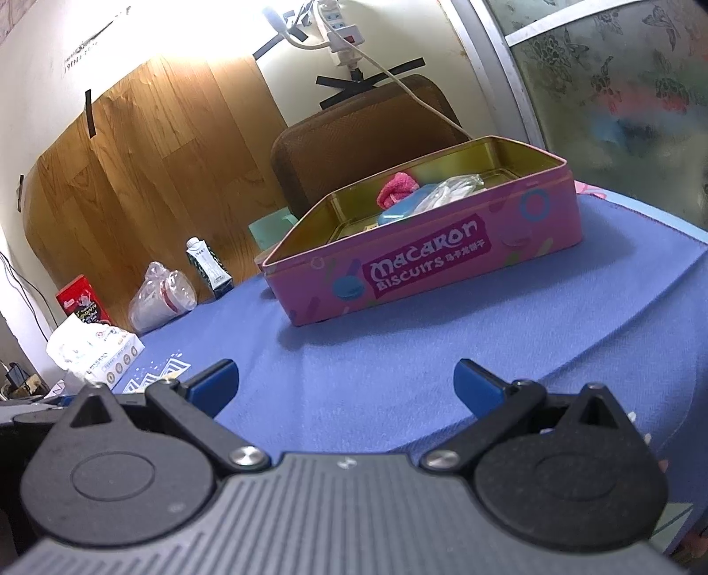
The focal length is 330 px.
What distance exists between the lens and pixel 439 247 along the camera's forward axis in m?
0.253

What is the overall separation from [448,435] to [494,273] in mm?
152

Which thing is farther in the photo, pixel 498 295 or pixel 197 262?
pixel 197 262

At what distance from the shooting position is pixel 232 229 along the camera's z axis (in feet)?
2.125

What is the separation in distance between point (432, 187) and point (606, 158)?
31.7 cm

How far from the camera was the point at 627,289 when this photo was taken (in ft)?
0.523

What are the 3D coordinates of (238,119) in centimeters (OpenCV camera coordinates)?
(-20.5, -32.2, 56.3)

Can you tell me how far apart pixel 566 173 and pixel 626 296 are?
0.355 feet

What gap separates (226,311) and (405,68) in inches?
21.95

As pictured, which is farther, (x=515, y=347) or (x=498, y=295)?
(x=498, y=295)

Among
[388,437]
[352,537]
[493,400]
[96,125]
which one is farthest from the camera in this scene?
[96,125]

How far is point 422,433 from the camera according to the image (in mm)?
158

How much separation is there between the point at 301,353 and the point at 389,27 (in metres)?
0.635

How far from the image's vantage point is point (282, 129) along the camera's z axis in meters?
0.579

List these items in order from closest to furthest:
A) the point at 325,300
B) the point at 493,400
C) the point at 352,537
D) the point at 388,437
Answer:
1. the point at 352,537
2. the point at 493,400
3. the point at 388,437
4. the point at 325,300

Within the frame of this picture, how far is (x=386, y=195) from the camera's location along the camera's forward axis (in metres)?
0.467

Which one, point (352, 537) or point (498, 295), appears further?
point (498, 295)

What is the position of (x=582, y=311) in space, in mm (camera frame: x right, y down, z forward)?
(153, 17, 170)

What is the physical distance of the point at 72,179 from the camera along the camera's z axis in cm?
56.4

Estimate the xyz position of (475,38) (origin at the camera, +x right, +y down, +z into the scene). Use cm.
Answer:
(26.5, -49.2, 48.3)

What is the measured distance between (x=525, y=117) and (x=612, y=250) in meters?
0.479

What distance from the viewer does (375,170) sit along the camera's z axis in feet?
1.930

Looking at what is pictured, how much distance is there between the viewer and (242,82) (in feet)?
1.753
